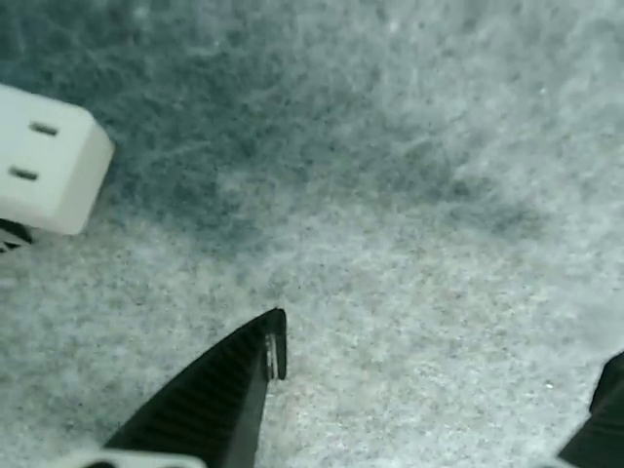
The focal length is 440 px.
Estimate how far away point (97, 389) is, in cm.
15.6
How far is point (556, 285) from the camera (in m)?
0.137
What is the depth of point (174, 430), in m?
0.082
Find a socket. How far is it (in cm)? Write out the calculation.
Pixel: (44, 171)
Endpoints: (27, 225), (61, 101)
Span in pixels = sqrt((61 - 27)^2 + (225 - 101)^2) = 129 px
True span: about 3.0 cm
Depth = focal length * true span / span in pixels = 440 * 3.0 / 129 = 10.2 cm
